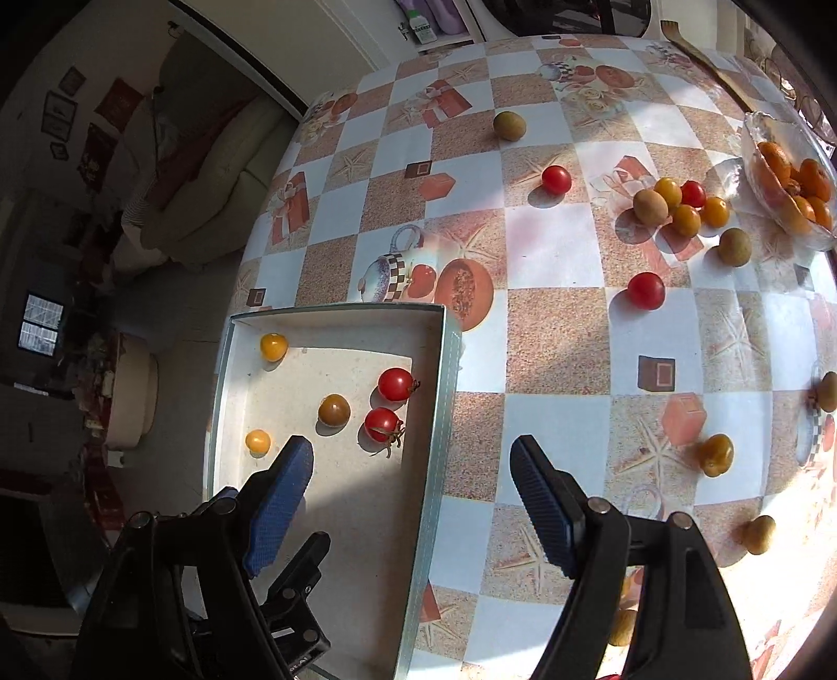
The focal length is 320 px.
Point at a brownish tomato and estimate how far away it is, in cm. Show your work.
Pixel: (335, 410)
Edge pixels: (334, 394), (334, 427)
Size in the image = 427 - 394 = 33 px
True size: about 2.3 cm
Depth = focal length * true size / size in the image = 320 * 2.3 / 33 = 22.3 cm
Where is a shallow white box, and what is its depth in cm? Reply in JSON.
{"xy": [442, 408], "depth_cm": 17.4}
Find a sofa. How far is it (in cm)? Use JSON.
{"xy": [208, 173], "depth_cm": 72.3}
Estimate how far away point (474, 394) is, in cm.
19.3
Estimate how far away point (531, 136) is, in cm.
21.0
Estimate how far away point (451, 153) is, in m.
0.243
